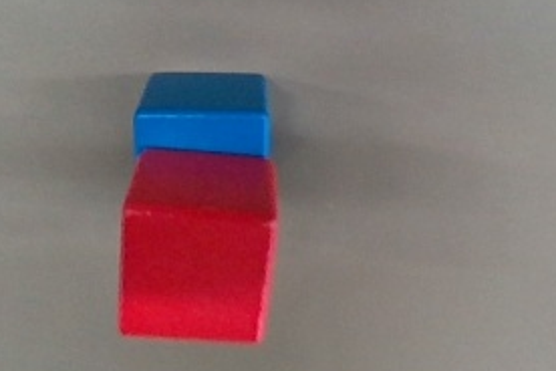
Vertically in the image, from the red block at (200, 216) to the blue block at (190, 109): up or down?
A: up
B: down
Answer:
A
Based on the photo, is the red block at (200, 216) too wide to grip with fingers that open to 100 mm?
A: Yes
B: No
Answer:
B
